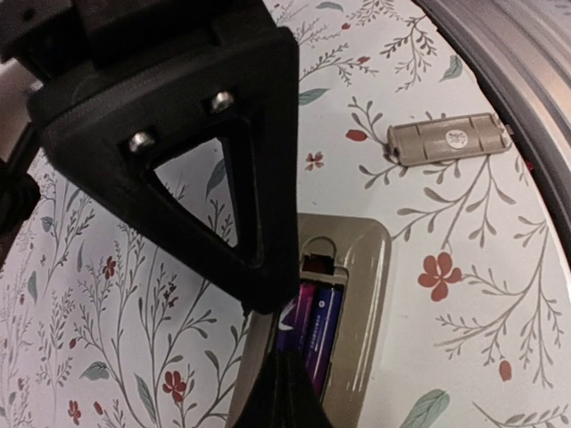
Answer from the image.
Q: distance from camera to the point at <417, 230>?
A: Approximately 12.0cm.
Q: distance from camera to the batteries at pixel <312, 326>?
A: Approximately 9.9cm.
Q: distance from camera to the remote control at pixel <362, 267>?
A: Approximately 10.2cm.
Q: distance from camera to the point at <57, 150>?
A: Approximately 4.9cm.
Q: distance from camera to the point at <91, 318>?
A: Approximately 16.1cm.
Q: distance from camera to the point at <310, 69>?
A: Approximately 18.1cm.
